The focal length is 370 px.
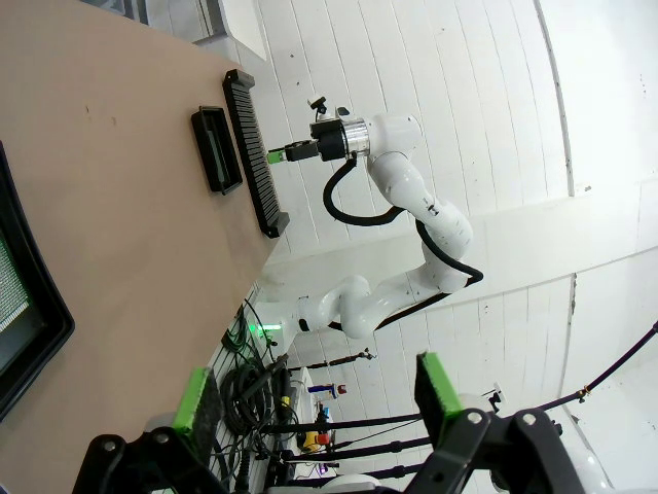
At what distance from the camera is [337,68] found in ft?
6.663

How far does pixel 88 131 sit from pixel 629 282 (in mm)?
3408

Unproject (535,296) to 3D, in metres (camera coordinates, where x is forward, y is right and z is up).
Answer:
(2.398, 1.509, -0.329)

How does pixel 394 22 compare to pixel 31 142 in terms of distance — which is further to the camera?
pixel 394 22

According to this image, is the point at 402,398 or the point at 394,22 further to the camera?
the point at 402,398

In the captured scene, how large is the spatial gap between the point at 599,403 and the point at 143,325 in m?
3.825

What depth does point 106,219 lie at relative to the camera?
397 millimetres

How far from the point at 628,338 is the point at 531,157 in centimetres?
199.8

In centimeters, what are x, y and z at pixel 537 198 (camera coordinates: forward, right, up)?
(215.8, 137.8, 35.0)

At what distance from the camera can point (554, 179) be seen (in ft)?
6.936

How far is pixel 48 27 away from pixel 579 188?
2759 mm

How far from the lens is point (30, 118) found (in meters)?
0.277

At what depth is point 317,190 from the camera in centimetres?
221.0

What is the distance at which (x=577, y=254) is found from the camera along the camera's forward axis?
2258mm

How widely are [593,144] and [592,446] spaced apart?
97.80 inches

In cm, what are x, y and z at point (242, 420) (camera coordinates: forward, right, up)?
(87.8, -22.0, -43.6)

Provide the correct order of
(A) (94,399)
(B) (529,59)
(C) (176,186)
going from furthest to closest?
(B) (529,59), (C) (176,186), (A) (94,399)

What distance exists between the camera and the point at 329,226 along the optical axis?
2.268 metres

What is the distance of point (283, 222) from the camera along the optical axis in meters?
1.109

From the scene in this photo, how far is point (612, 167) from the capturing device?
2.043 metres

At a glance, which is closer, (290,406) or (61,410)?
(61,410)

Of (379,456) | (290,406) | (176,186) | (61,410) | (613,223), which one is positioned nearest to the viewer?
(61,410)

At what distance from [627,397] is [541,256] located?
2.017m
